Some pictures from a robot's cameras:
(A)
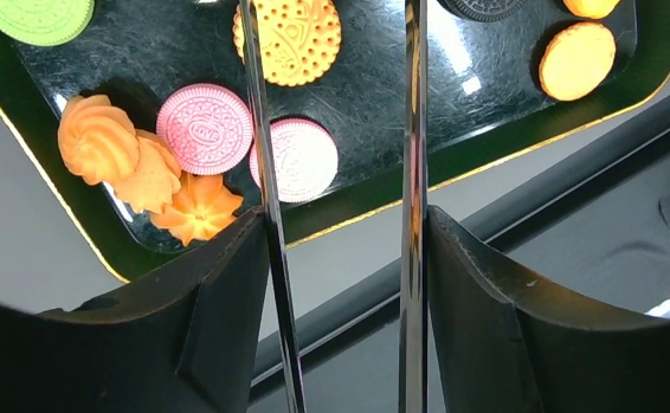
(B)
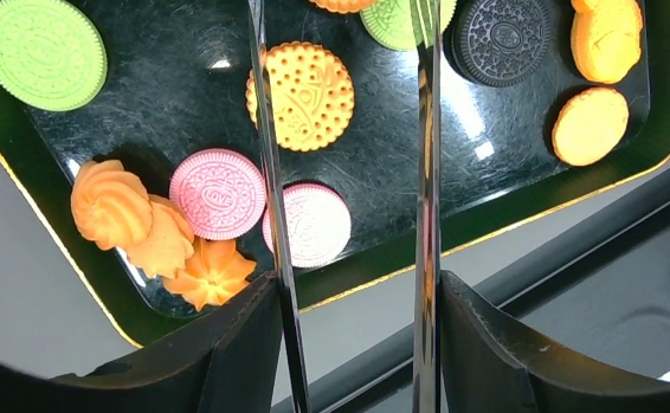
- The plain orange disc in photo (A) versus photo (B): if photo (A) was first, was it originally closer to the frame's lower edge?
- No
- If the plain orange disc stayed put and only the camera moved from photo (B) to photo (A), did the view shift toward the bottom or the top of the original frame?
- The bottom
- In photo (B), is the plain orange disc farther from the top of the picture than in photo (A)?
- Yes
